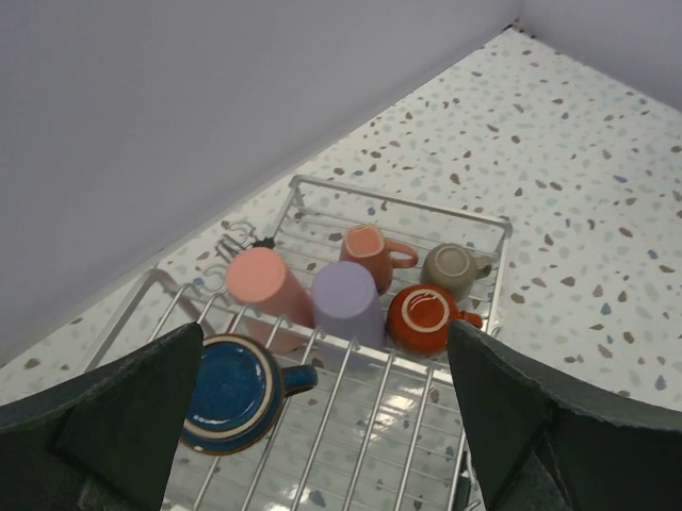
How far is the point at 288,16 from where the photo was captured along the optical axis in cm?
53.3

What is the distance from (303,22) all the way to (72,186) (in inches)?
14.17

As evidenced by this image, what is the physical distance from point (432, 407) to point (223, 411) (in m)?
0.351

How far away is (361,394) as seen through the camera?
50.8 centimetres

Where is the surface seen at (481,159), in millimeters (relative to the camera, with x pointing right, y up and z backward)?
(221, 166, -688)

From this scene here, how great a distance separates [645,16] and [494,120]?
0.320 meters

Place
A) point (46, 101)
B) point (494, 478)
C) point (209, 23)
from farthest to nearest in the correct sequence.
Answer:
point (209, 23) → point (46, 101) → point (494, 478)

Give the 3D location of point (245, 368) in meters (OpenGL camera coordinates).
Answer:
(-0.052, -0.057, -0.213)

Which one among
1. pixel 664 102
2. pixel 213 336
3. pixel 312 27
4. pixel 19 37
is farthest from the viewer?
pixel 664 102

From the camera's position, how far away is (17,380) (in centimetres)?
54.1

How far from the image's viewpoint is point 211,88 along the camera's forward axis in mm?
528

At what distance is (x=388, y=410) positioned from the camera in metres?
0.497

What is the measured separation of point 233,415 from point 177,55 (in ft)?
1.428

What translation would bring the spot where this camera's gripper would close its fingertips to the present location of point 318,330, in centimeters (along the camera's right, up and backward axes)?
(-1.6, -3.3, -18.7)

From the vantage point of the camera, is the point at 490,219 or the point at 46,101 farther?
the point at 490,219

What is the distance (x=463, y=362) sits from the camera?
0.130 meters

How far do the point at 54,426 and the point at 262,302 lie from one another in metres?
0.324

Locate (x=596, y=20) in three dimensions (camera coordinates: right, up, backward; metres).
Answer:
(0.476, 0.457, -0.787)

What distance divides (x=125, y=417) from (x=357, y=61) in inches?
26.55

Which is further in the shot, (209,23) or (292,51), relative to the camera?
(292,51)

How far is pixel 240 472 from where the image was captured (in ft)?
1.546

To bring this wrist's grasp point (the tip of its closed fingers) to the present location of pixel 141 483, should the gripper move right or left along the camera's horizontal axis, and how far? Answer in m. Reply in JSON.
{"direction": "left", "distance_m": 0.043}

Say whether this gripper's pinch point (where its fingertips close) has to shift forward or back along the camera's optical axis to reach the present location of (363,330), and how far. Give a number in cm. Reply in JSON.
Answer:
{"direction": "forward", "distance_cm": 25.7}

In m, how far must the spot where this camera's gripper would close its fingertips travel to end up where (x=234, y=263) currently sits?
0.283

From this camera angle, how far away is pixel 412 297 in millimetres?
457

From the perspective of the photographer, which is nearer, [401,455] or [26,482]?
[26,482]

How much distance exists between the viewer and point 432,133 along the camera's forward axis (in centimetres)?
72.4
